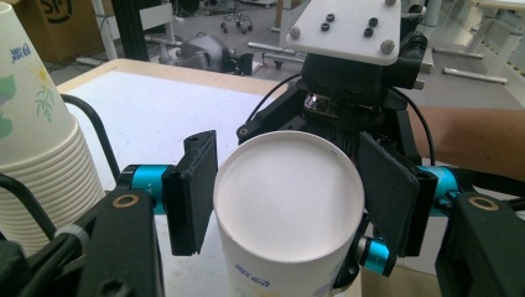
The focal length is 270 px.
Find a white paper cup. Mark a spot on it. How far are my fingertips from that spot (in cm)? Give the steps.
Where the fingertips would meet: pixel (285, 166), depth: about 11.4 cm
White paper cup: pixel (289, 194), depth: about 8.3 cm
Ahead = object depth - fingertip depth = 8.3 - 11.4 = -3.1 cm
Right of the fingertips: about -0.1 cm
Down from the fingertips: about 0.7 cm
Total distance = sqrt(ahead^2 + right^2 + down^2) = sqrt((-3.1)^2 + (-0.1)^2 + 0.7^2) = 3.2 cm
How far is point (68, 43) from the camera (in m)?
2.147
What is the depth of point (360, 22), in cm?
12.6
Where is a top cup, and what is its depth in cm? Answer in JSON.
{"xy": [37, 121], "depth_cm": 16.3}
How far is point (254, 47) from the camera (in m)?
2.673
